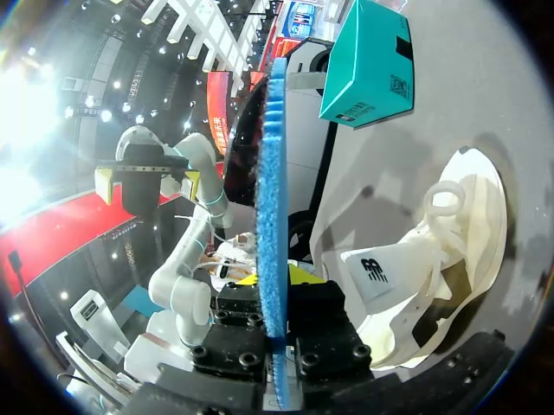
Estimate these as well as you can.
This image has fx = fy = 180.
Prompt: which of the spot at pixel x=194, y=105 and the spot at pixel x=324, y=45 does the camera see from farther away
A) the spot at pixel x=194, y=105
B) the spot at pixel x=324, y=45
Response: A)

Prompt: is the spot at pixel x=138, y=266 nearer to camera compared to the spot at pixel x=383, y=142
A) No
B) Yes
Response: A)

Prompt: Not the pixel distance, the real one: how far is the spot at pixel x=194, y=105 from the spot at pixel x=370, y=58?
A) 10.04 metres
B) 31.31 metres
C) 17.73 metres
D) 5.68 metres
Response: D)

